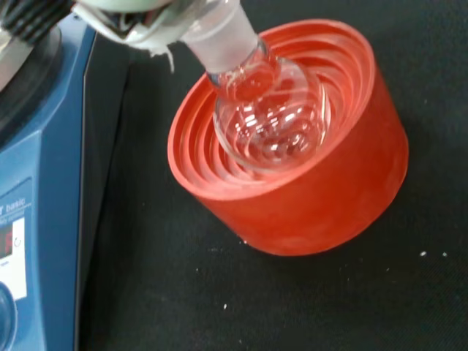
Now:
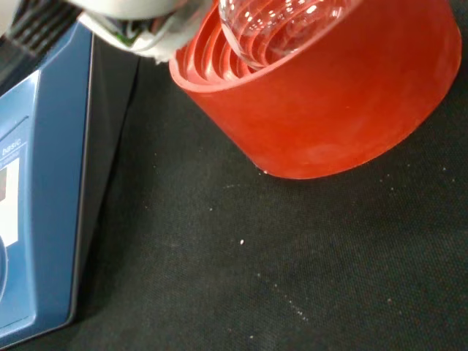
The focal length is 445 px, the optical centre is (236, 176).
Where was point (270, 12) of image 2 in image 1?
[255, 127]
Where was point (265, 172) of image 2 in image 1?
[244, 242]
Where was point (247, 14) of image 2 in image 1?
[237, 125]
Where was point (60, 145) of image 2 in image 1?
[60, 202]
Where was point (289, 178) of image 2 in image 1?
[266, 252]
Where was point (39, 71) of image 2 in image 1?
[39, 132]
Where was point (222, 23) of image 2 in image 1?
[215, 126]
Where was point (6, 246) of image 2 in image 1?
[15, 299]
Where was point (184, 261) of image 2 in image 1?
[174, 317]
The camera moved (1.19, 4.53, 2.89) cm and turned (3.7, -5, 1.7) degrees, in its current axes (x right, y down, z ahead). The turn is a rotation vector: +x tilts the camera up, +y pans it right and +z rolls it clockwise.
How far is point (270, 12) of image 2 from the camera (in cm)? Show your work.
Match in image 1: (255, 127)
Lens distortion: small
With the camera's turn undone = (255, 127) rotated by (-3.7, 5, -1.7) degrees = (293, 155)
Disparity in y = 155 - 12 = 143 px
Pixels from centre = 155 - 176 = -21 px
Depth = (focal length × move down - pixels from centre × move ahead) / disparity = (445 × 4.53 - (-21) × 2.89) / 143 = (2015.85 - (-60.69)) / 143 = 2076.54 / 143 = 14.5 cm
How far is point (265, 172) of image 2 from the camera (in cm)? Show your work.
Match in image 1: (244, 242)
Lens distortion: small
With the camera's turn undone = (244, 242) rotated by (-3.7, 5, -1.7) degrees = (286, 271)
Disparity in y = 271 - 172 = 99 px
Pixels from centre = 271 - 176 = 95 px
Depth = (focal length × move down - pixels from centre × move ahead) / disparity = (445 × 4.53 - 95 × 2.89) / 99 = (2015.85 - 274.55) / 99 = 1741.3 / 99 = 17.6 cm
